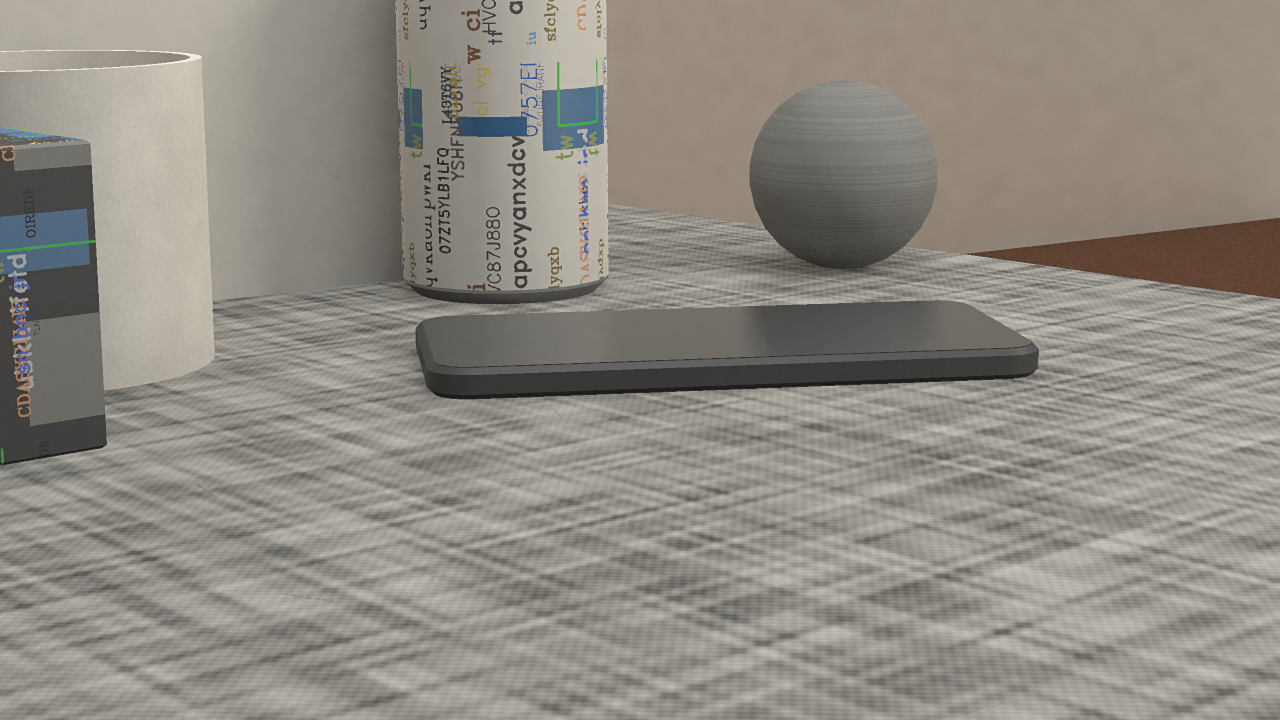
width check, the ball at 843,174 vs 8 cm: is it wider Answer: no
Quick one: depth of the phone at 717,349 in cm? Answer: approximately 57.8 cm
How far is it from the phone at 717,349 over to the ball at 843,174 in cm? Answer: approximately 16.2 cm
